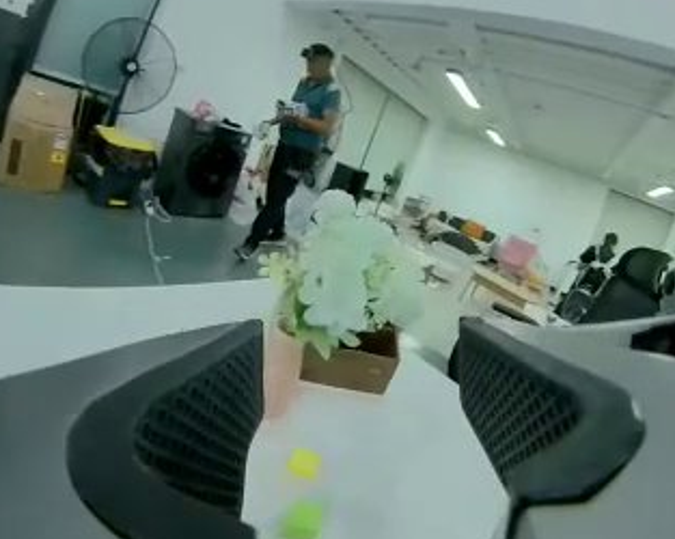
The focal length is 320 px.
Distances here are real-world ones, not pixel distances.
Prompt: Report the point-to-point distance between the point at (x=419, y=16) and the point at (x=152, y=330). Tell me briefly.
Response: ~2.92m

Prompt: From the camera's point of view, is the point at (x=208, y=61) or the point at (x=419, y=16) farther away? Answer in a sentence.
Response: I'd go with the point at (x=208, y=61).

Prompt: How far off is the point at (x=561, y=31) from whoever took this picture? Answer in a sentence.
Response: It's about 1.45m away.

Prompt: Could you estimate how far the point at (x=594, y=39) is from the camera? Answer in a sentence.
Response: It's 1.36m away.

